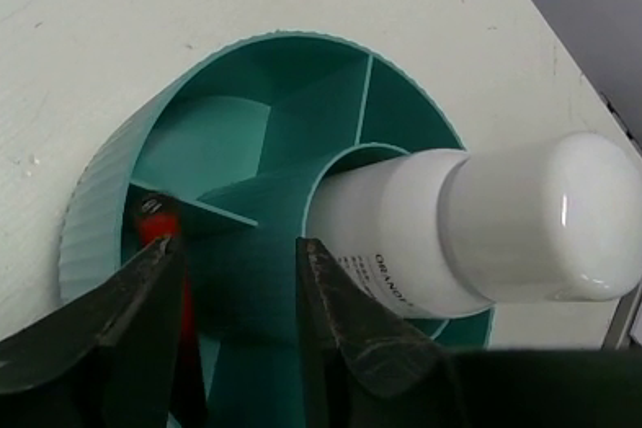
**Question:** After a quarter turn to the left, which edge would the white bottle at (x=441, y=231) be closer to, the bottom or top?
**Answer:** Top

**Question:** Which side of the white bottle at (x=441, y=231) do I put my fingers on to slide it closer to the gripper, right or left, in the camera view?
**Answer:** Right

